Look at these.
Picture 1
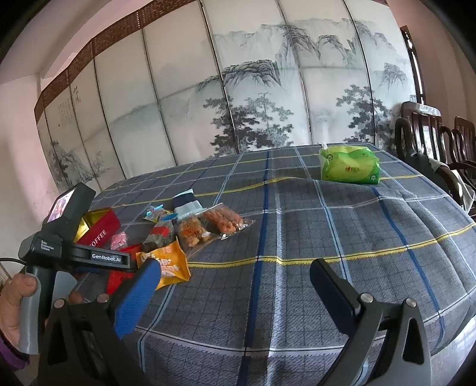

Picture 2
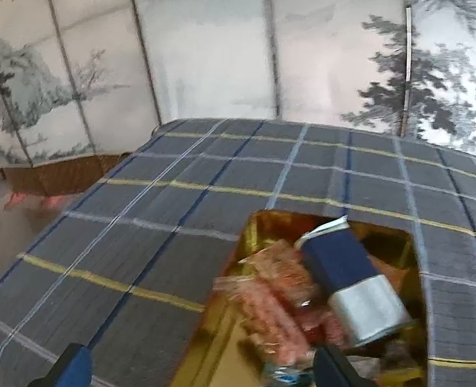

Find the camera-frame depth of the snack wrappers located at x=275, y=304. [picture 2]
Looks like 242 millimeters.
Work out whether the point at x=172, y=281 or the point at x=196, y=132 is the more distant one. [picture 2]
The farther one is the point at x=196, y=132.
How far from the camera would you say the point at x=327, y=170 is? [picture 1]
Maybe 333 millimeters.
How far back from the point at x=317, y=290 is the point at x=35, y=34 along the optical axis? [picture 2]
948 millimeters behind.
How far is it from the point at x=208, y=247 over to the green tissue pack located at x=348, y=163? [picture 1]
~308 millimeters
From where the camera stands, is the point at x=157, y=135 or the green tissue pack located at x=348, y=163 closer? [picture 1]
The green tissue pack located at x=348, y=163, it seems.
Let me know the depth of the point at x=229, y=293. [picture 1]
180 millimeters or so.
